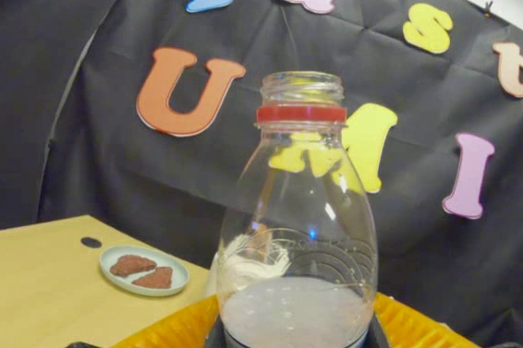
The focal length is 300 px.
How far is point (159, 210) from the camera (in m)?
0.79
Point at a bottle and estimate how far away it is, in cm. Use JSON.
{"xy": [293, 270], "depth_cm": 9.2}
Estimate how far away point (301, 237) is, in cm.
9.3
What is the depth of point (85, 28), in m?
0.74
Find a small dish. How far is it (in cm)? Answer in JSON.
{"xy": [121, 250], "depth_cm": 59.7}
